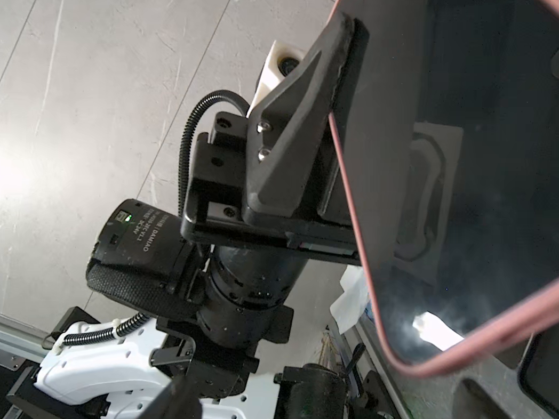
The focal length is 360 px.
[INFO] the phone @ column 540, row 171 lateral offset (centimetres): 3.5 right
